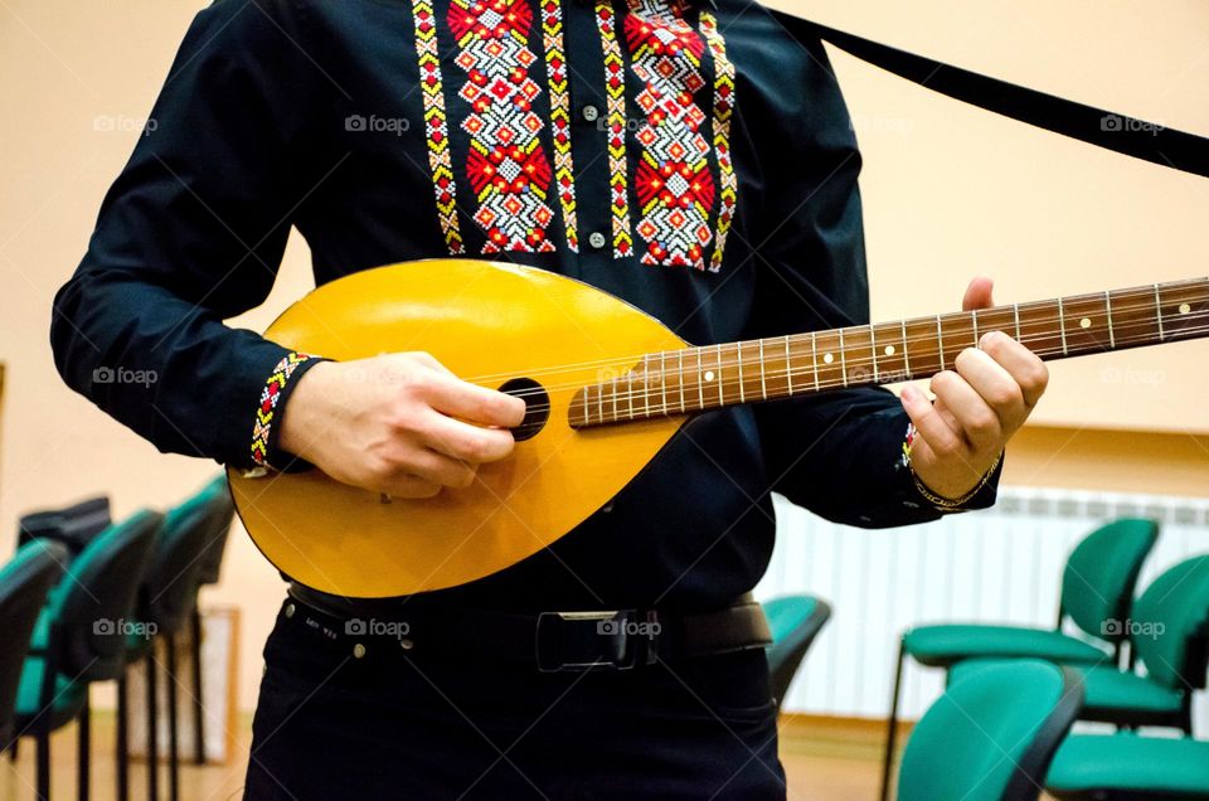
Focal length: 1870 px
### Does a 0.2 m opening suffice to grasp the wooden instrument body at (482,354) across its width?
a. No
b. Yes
a

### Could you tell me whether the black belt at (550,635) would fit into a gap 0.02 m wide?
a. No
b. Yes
a

